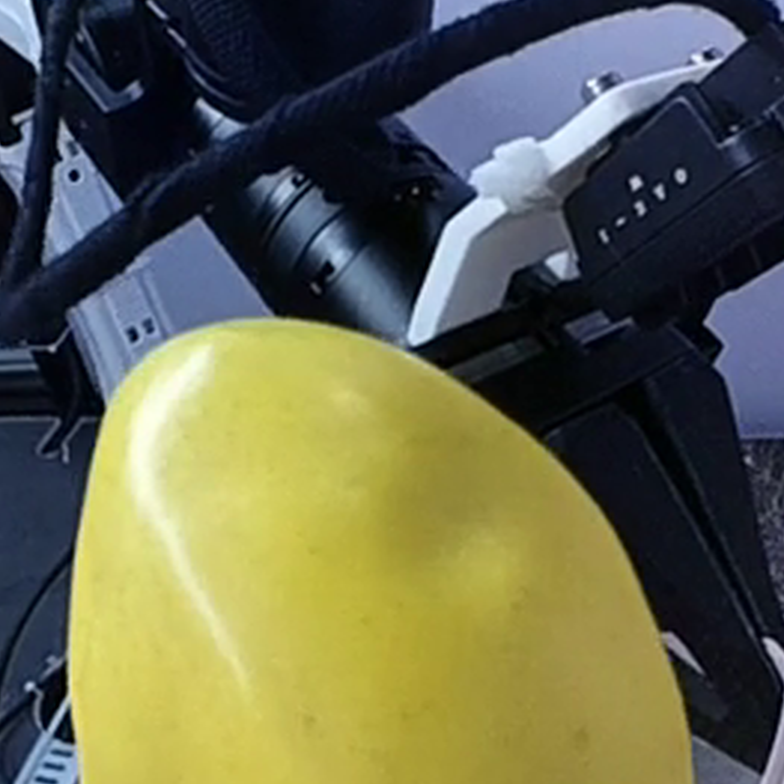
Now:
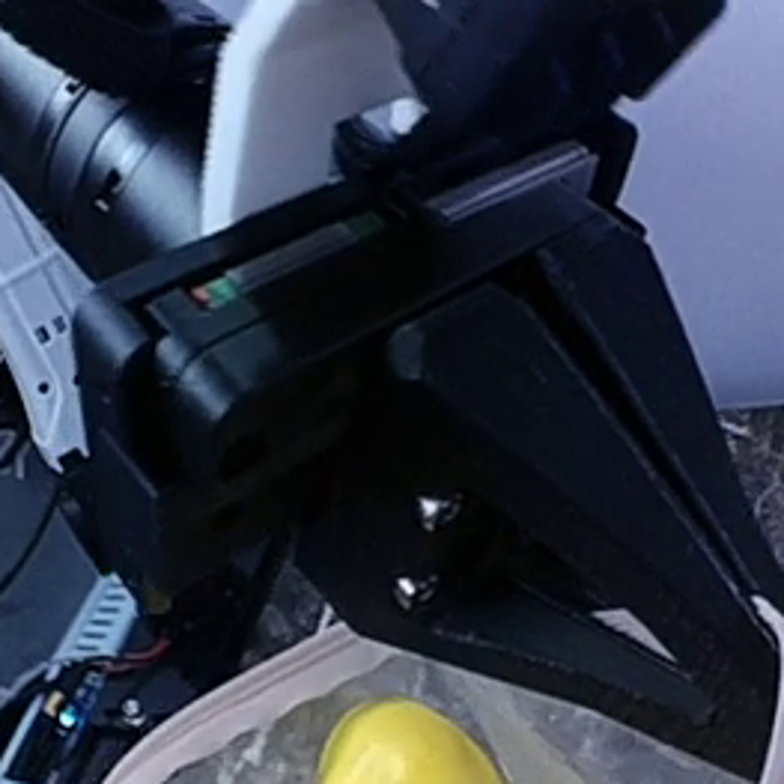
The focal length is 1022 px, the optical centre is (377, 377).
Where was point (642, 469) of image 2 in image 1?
moved
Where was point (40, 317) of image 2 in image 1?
[131, 318]
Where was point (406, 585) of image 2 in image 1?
moved
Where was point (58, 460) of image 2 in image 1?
hidden
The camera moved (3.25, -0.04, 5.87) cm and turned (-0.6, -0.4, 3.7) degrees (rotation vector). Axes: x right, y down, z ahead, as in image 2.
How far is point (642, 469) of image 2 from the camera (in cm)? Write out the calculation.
Same point in image 1: it moved, so can't triangulate
Estimated depth ≈ 12.7 cm
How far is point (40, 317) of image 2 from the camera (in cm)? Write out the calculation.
Same point in image 1: (131, 318)
Lens distortion: too large to triangulate
Estimated depth ≈ 47.5 cm
